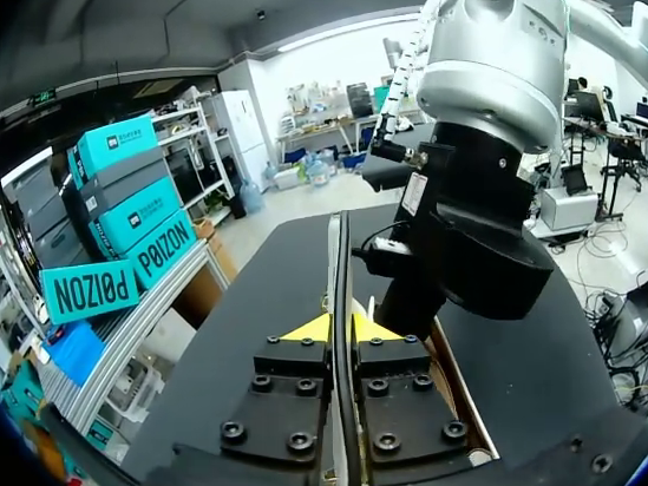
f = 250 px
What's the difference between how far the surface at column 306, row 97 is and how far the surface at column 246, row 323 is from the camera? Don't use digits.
three hundred ninety-four centimetres
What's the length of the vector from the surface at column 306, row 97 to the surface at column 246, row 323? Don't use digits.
five hundred centimetres
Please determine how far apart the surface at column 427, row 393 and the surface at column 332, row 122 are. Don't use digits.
four hundred eighty-six centimetres
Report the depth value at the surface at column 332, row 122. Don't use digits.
four hundred thirty-three centimetres
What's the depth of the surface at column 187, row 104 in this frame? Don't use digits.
two hundred eighty-five centimetres
